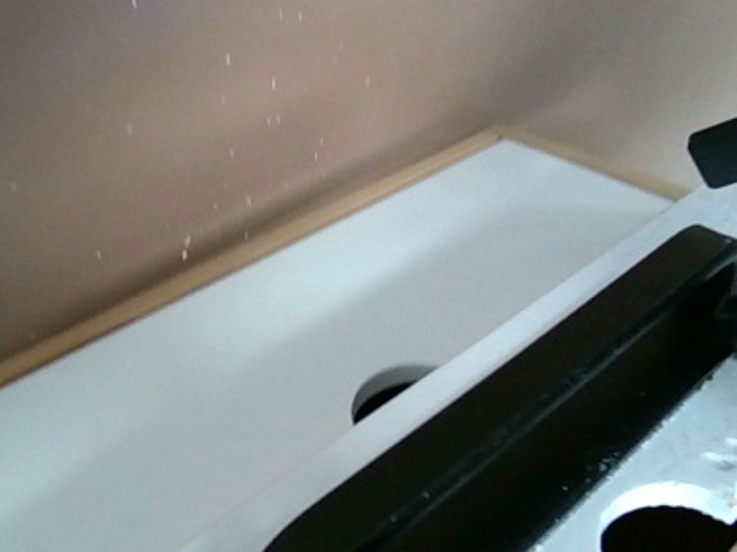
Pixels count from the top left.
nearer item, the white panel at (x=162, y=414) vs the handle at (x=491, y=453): The handle
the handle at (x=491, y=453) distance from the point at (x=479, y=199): 7.7 in
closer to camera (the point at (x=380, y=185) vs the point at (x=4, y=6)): The point at (x=4, y=6)
